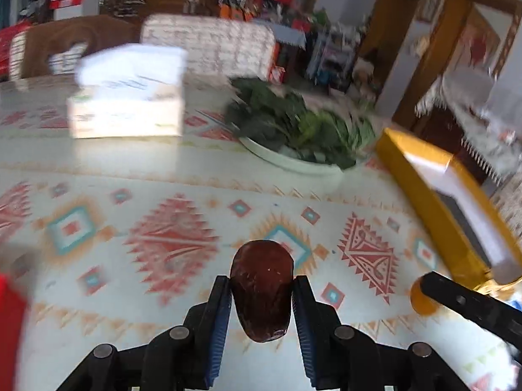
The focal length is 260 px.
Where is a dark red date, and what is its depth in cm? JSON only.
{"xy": [262, 290], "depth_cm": 10.9}
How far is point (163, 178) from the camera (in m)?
0.243
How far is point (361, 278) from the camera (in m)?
0.217
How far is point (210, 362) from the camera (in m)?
0.071
